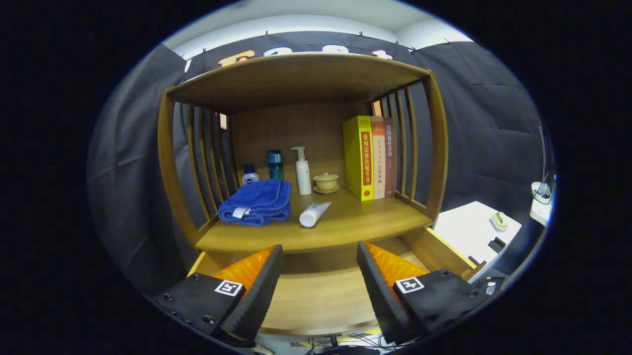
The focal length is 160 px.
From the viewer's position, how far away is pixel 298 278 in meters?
0.35

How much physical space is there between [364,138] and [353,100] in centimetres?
25.0

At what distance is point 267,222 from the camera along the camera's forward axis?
371 millimetres

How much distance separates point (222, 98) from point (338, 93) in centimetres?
36.4

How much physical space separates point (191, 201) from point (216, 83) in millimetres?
832

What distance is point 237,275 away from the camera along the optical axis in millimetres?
84

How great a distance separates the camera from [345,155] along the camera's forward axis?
59.7 cm

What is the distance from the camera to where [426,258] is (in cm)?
30.0

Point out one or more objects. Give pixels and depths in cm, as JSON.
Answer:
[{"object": "lidded cup", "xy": [326, 182], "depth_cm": 53.8}, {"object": "pump bottle", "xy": [302, 170], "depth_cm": 56.1}, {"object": "folded blue towel", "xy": [257, 200], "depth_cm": 38.5}, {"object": "pulled-out drawer", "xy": [316, 291], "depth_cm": 30.3}, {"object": "countertop", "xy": [346, 227], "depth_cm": 34.0}, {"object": "wooden cabinet", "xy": [306, 148], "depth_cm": 59.2}]

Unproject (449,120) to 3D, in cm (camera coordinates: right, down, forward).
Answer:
(100.1, -56.4, 84.4)

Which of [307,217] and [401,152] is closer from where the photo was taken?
[307,217]

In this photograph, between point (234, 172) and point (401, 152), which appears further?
point (234, 172)

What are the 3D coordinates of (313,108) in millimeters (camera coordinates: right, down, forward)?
(-24, -332, 558)

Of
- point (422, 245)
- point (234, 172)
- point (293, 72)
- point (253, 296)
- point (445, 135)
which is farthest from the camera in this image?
point (234, 172)

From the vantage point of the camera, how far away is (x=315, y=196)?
559 millimetres

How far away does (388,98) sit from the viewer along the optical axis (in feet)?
1.39

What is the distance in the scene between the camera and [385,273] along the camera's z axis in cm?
8.8

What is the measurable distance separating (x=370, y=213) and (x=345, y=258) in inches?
6.56
